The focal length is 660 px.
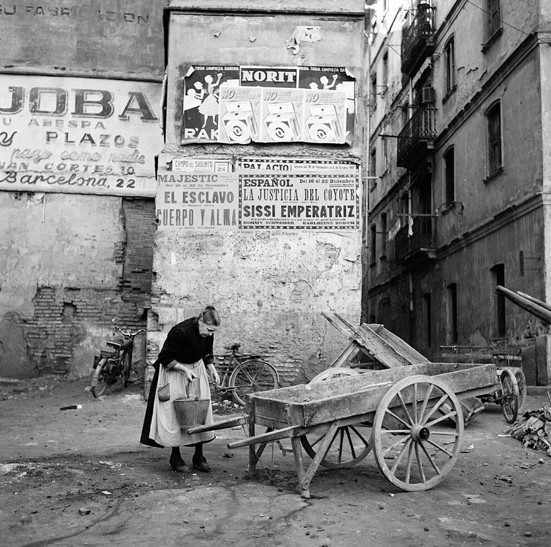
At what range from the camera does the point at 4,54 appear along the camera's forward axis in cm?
1488

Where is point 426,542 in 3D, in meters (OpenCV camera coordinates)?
(0.98, 1.75, 4.29)

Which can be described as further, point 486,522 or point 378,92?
point 378,92

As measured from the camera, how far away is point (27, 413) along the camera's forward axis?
1046cm

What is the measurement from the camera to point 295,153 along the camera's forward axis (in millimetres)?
11492

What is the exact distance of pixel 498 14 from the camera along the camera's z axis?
15688mm

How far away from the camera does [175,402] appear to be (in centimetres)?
599

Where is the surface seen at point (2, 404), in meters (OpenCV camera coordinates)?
(-4.83, 2.31, 11.66)

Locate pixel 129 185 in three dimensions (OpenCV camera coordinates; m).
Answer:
(-3.24, -1.96, 14.69)

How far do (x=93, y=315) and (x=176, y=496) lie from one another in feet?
31.7

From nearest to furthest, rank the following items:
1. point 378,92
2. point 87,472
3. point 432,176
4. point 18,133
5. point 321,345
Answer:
1. point 87,472
2. point 321,345
3. point 18,133
4. point 432,176
5. point 378,92

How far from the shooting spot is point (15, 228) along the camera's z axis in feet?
47.3

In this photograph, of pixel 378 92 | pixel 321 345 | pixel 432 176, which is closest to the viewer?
pixel 321 345

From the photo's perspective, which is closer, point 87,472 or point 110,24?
point 87,472

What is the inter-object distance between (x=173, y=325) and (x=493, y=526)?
7.15 m

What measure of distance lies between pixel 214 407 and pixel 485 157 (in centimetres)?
978

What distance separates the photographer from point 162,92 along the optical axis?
13.1 meters

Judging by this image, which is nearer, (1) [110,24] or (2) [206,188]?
(2) [206,188]

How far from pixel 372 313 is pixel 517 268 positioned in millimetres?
14456

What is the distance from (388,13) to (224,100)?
18.2 meters

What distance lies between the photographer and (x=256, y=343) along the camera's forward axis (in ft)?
36.1

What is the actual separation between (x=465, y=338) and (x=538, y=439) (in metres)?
9.74

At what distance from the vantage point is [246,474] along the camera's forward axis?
5.96 meters
